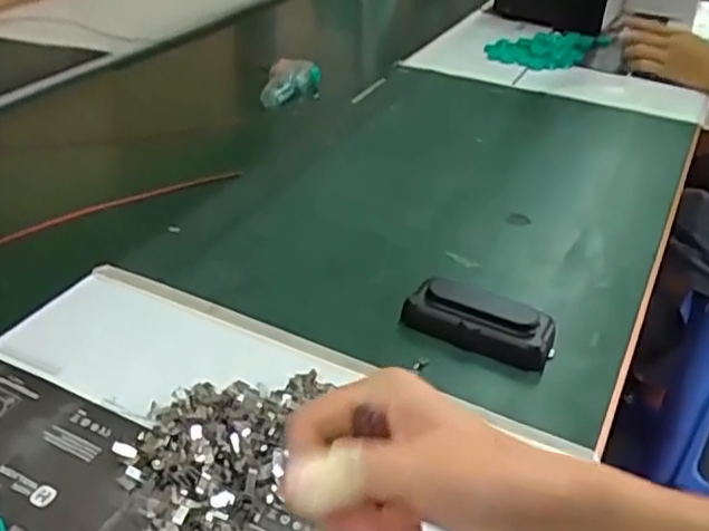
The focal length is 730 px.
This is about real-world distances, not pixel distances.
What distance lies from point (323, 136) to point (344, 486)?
0.74 meters

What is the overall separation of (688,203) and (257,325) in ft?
2.36

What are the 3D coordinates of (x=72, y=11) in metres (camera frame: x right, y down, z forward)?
(-0.603, -0.543, 1.557)

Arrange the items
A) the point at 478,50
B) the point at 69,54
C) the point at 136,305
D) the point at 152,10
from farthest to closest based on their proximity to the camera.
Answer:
the point at 152,10 > the point at 69,54 > the point at 478,50 > the point at 136,305

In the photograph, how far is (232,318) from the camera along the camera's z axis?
54.6cm

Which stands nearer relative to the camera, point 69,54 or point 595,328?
point 595,328

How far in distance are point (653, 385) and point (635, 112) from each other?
18.92 inches

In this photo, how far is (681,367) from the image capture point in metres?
1.14

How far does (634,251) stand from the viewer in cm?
64.8

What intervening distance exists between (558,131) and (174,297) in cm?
49.4

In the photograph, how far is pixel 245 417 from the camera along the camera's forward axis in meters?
0.46

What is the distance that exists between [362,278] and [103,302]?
0.20 metres

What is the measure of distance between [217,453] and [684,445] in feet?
3.00

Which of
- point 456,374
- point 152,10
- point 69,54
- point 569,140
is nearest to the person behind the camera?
point 456,374

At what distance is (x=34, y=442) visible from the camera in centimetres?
44.0

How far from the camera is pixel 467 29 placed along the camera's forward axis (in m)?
1.12

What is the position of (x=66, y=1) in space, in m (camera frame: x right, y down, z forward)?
(-0.613, -0.562, 1.552)

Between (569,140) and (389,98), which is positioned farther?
(389,98)

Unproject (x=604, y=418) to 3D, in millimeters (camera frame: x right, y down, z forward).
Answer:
(166, 102, 483)

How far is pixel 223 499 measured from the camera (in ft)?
1.33

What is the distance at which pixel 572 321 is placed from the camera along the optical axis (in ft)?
1.82

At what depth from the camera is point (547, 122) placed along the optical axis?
2.843ft

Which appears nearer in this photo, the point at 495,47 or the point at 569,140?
the point at 569,140
